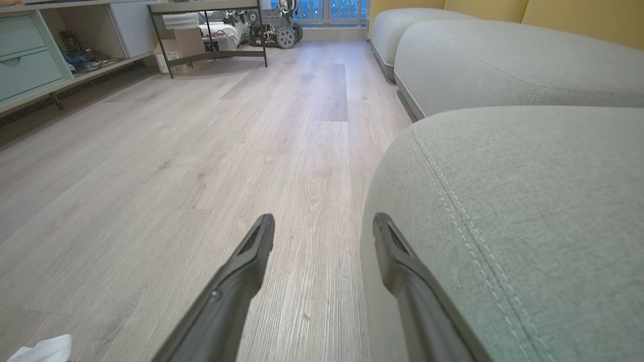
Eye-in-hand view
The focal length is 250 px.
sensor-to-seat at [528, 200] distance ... 0.18 m.
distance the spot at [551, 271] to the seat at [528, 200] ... 0.06 m.
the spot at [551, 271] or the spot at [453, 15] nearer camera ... The spot at [551, 271].
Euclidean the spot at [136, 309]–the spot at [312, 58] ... 2.31 m.
